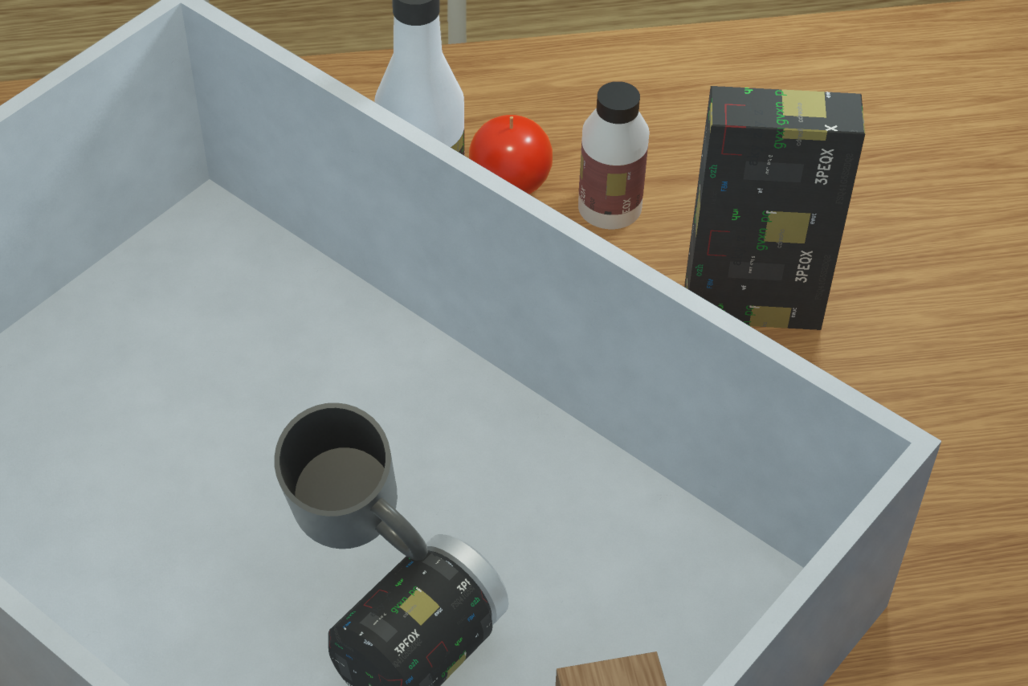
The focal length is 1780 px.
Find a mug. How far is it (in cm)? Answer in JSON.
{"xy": [340, 477], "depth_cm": 108.4}
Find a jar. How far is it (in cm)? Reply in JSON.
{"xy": [420, 618], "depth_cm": 101.2}
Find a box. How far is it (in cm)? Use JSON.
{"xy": [773, 202], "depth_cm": 115.4}
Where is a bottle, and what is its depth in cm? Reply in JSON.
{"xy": [613, 158], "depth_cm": 125.4}
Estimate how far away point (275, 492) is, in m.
1.148
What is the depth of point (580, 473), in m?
1.161
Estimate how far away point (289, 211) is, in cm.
128.0
